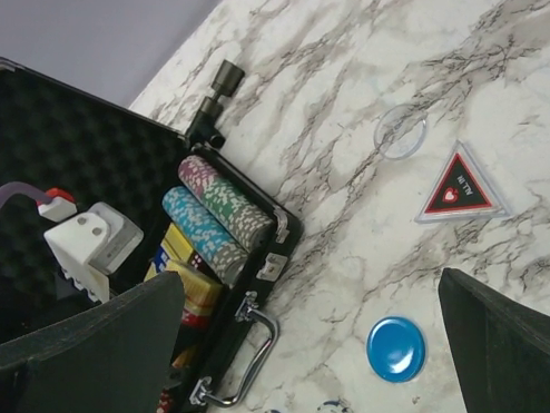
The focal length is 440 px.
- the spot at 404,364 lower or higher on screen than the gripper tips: Lower
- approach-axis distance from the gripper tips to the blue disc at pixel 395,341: 7 cm
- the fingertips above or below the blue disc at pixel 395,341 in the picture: Above
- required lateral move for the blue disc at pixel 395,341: Right
